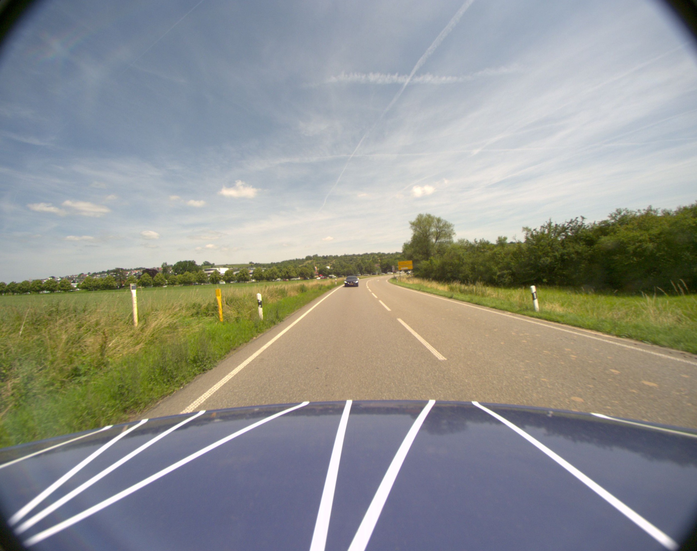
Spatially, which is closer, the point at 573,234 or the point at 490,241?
the point at 573,234

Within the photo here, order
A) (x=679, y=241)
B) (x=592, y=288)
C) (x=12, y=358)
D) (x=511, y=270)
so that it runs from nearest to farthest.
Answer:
(x=12, y=358) < (x=679, y=241) < (x=592, y=288) < (x=511, y=270)

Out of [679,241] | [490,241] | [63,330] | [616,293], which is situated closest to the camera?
[63,330]

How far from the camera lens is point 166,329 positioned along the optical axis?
5.69 meters

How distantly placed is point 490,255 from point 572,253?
9.19 meters

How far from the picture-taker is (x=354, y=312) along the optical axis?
35.0 feet

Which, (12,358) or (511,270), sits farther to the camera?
(511,270)

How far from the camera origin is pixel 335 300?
15944 millimetres

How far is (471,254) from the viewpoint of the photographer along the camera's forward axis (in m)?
37.3

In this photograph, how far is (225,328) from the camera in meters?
6.83

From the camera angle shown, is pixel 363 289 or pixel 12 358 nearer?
pixel 12 358

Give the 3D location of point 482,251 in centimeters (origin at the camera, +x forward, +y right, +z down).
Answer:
(3813, 2068, -423)

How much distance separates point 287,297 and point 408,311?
859cm

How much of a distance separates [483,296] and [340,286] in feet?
68.9

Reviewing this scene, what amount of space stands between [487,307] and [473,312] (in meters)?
1.33

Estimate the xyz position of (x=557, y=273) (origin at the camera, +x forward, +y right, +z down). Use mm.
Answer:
(24178, 20502, -484)

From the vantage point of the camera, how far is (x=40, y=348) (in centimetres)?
458

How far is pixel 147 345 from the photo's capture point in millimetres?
5225

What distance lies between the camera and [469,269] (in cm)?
3546

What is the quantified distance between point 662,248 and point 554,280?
9271 mm

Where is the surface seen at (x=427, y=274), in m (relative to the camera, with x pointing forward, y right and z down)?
(50.33, 15.99, -0.77)

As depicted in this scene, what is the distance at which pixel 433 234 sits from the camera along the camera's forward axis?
182 feet

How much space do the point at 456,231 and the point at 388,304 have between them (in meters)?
51.2
